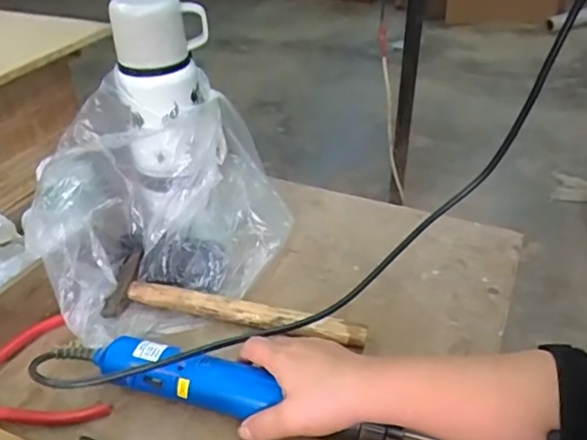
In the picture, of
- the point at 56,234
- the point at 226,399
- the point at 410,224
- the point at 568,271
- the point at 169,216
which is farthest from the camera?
the point at 568,271

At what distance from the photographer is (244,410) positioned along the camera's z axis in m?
0.41

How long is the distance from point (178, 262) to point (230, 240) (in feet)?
0.18

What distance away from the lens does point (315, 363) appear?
1.276ft

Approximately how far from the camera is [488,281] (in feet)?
1.79

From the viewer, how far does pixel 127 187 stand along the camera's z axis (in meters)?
0.53

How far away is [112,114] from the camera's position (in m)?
0.51

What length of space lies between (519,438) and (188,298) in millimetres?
301

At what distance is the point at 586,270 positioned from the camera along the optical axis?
4.832 feet

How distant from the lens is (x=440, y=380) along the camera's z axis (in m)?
0.35

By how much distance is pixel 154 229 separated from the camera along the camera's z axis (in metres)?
0.55

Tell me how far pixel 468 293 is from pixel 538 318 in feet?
3.24

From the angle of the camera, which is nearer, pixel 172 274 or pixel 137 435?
pixel 137 435

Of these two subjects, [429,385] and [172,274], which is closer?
[429,385]

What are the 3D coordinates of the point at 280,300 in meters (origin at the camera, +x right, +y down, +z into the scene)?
(-0.013, 0.081, 0.554)

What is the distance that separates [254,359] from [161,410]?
88 mm

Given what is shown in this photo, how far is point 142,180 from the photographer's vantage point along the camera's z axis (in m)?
0.55

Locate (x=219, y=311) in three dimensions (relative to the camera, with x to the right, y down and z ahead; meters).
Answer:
(-0.068, 0.084, 0.505)

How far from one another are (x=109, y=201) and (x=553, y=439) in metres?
0.42

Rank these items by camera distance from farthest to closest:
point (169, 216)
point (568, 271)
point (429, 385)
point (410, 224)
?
point (568, 271) > point (410, 224) > point (169, 216) > point (429, 385)

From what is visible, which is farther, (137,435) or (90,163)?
(90,163)

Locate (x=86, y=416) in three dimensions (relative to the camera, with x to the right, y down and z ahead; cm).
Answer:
(-16.2, 15.3, 43.0)

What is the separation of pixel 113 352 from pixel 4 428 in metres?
0.09
